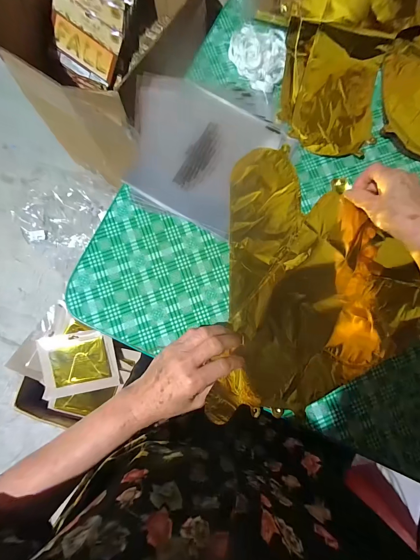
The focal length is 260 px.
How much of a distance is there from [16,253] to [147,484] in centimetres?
112.5

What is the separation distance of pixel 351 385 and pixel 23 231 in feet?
3.998

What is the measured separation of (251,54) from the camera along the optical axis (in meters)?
0.427

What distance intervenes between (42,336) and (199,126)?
640mm

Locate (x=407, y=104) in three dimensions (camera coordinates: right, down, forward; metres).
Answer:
(0.332, -0.294, 0.449)

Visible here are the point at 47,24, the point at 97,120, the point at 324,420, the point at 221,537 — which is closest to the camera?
the point at 221,537

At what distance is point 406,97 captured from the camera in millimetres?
450

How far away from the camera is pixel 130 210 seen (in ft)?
1.288

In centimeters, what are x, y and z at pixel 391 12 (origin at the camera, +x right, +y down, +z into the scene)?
(30.4, -44.7, 45.1)

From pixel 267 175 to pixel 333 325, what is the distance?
24.4cm

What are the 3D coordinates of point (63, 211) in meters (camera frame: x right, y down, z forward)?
(-0.584, -0.272, 1.063)

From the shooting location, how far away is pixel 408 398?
0.363m

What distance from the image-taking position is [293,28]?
440mm

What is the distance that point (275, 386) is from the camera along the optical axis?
356mm

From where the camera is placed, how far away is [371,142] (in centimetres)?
43.2

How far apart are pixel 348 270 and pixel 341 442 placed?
23.7 centimetres

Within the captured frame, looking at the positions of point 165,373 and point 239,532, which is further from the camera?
point 165,373

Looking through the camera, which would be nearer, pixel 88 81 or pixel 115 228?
pixel 115 228

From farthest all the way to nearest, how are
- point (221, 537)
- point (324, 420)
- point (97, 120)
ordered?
1. point (97, 120)
2. point (324, 420)
3. point (221, 537)

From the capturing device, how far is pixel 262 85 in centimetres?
43.5

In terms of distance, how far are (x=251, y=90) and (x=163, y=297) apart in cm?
36.2

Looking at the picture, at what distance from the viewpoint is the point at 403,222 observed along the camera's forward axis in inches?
12.58

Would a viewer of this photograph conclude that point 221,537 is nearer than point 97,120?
Yes
